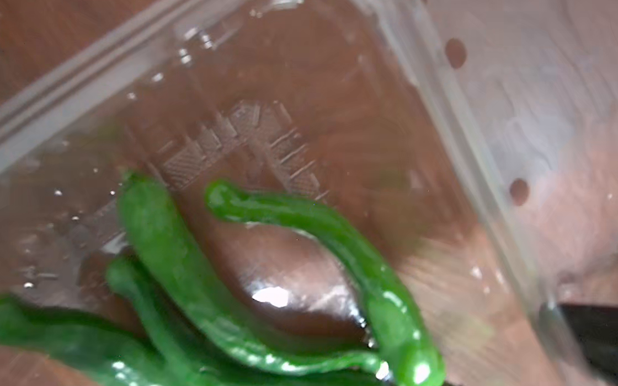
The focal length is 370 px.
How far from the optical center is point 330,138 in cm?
12.8

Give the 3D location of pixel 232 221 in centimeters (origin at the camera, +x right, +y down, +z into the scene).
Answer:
(-2.7, 0.9, 12.6)

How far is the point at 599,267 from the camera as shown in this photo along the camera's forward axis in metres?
0.161

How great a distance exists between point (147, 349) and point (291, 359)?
0.149 feet

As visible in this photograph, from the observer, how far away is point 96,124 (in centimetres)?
11.2

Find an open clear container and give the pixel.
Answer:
(163, 24)

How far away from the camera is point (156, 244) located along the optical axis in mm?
109

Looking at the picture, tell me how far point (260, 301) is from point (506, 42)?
0.122 metres

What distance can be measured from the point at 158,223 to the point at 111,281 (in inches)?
0.99

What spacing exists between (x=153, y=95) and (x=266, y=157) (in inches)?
1.58

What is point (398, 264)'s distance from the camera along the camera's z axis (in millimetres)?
142

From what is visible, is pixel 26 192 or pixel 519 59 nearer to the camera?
pixel 26 192

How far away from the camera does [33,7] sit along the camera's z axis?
103mm

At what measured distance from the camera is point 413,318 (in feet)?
0.388

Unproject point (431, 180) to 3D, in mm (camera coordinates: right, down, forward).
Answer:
(44, -4, 138)

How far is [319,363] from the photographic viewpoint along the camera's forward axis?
0.123 meters
